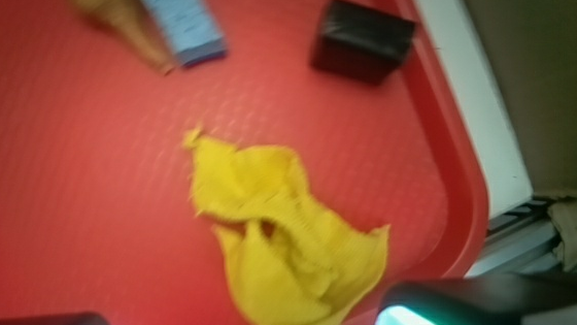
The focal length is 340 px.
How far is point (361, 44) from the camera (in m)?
0.168
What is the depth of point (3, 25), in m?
0.199
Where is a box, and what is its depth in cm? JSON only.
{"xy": [363, 39], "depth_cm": 16.7}
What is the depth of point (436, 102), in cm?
19.6
